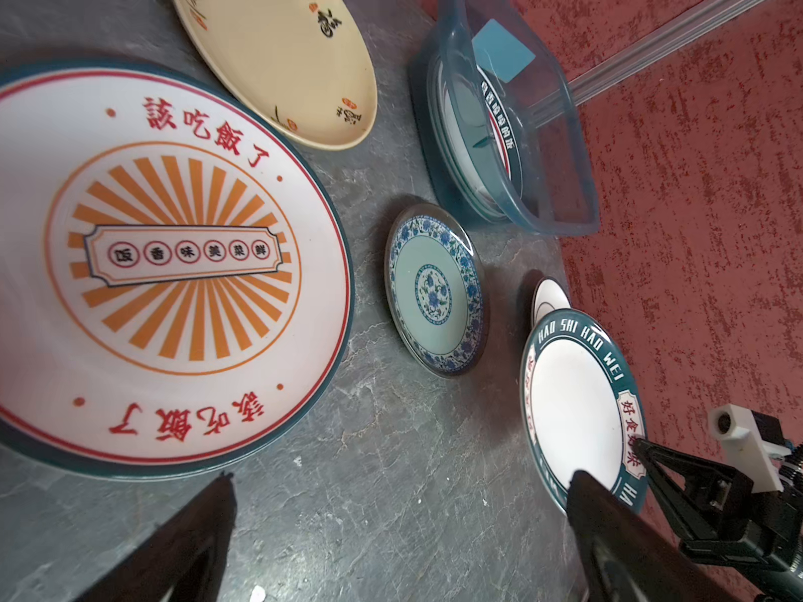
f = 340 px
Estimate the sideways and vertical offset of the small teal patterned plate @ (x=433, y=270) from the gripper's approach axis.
right 0.034 m / down 0.036 m

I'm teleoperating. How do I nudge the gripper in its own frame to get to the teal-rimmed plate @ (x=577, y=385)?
right 0.179 m / down 0.136 m / forward 0.202 m

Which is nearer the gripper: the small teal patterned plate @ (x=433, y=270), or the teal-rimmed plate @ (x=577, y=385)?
the small teal patterned plate

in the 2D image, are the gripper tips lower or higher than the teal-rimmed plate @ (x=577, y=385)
lower

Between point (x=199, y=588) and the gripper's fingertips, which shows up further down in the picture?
point (x=199, y=588)

